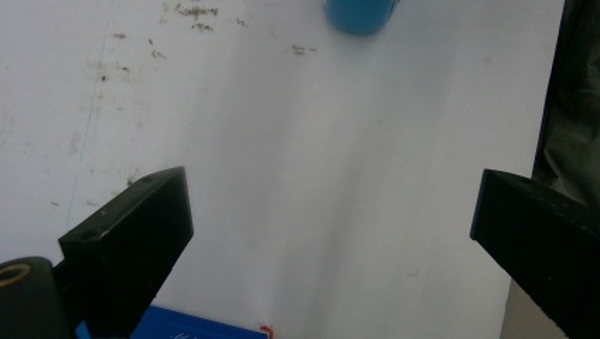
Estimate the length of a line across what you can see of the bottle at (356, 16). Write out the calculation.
Actual size ≈ 3.7 cm
Edges: (327, 16), (388, 16)
Size in the image = 388 - 327 = 61 px
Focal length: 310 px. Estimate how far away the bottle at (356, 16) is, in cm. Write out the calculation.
Depth = focal length × actual size / size in the image = 310 × 3.7 / 61 = 18.8 cm
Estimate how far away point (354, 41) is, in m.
0.204
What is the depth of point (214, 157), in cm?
20.7
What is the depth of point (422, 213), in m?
0.199
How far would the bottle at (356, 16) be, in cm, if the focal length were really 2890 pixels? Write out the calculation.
Depth = focal length × actual size / size in the image = 2890 × 3.7 / 61 = 175.3 cm
